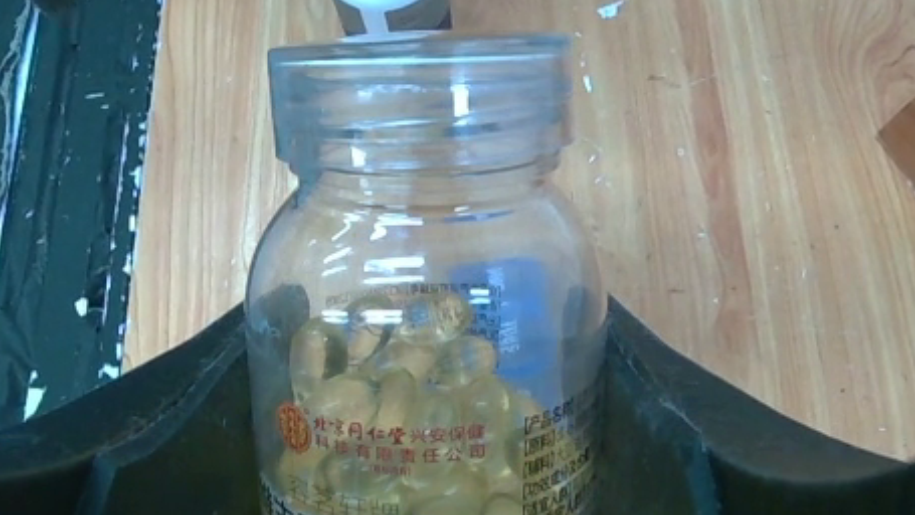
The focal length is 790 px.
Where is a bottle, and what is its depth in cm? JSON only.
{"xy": [425, 304], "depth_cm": 8.9}
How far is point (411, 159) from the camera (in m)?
0.09
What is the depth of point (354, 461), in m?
0.09
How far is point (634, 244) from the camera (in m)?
0.34
